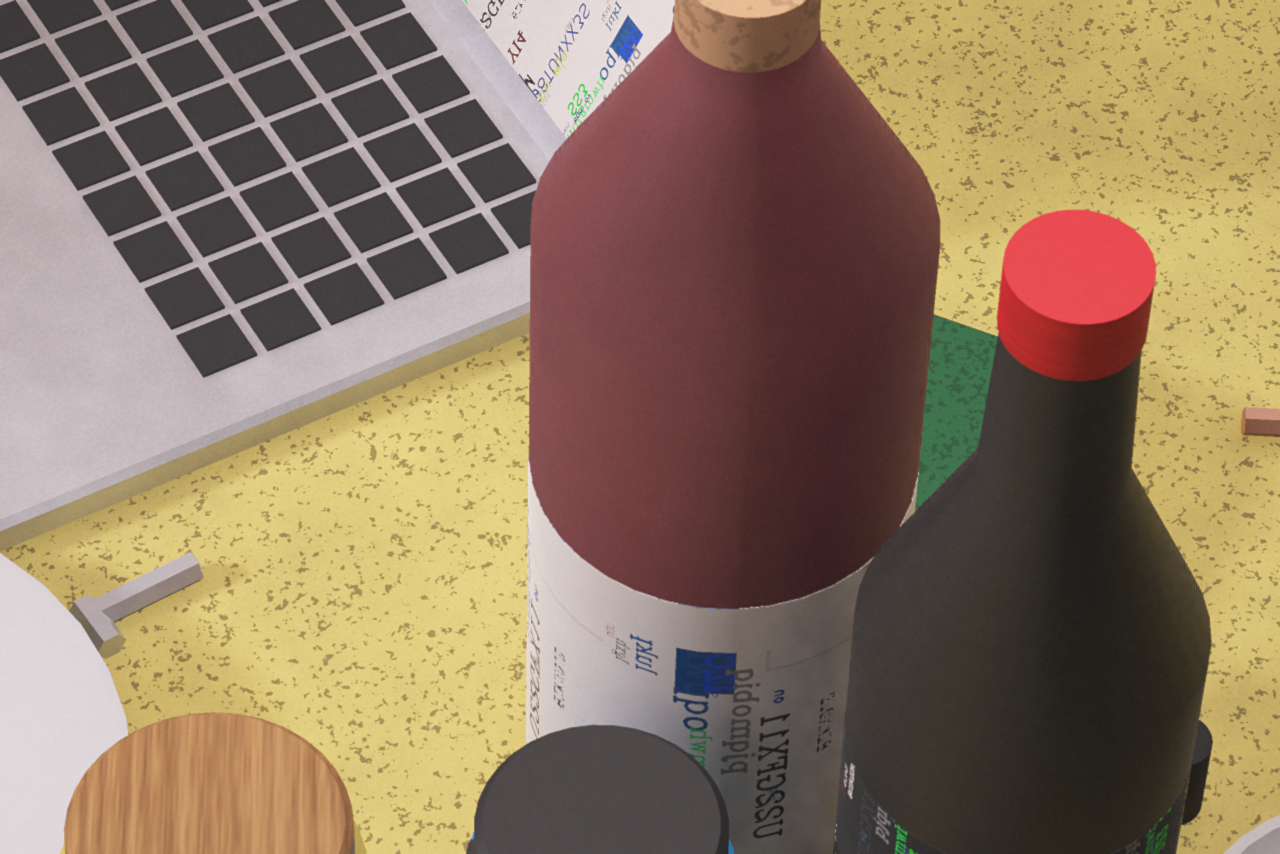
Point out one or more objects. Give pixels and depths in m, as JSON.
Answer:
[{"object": "hex key", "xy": [132, 601], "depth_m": 1.330}]

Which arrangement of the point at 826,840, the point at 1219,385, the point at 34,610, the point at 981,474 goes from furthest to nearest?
the point at 1219,385, the point at 34,610, the point at 826,840, the point at 981,474

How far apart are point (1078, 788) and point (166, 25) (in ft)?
1.537

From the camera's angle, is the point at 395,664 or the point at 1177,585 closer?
the point at 1177,585

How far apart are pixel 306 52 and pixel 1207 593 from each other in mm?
299

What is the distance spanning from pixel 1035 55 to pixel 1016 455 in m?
0.444

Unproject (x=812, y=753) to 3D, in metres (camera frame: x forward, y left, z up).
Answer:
(1.195, -0.040, -0.075)

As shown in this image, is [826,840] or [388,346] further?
[388,346]

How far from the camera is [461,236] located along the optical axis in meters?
1.403

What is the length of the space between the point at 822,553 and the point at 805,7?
144mm

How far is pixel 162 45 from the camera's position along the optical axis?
1448 mm

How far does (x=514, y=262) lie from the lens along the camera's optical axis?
1.399 meters

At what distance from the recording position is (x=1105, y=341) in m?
1.011

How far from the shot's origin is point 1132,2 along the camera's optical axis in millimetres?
1484

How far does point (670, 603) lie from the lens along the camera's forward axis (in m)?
1.145

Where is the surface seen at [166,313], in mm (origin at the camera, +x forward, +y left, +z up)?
(1384, 126, 30)

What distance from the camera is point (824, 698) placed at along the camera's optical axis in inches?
46.48

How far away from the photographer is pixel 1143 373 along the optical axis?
1.395 meters
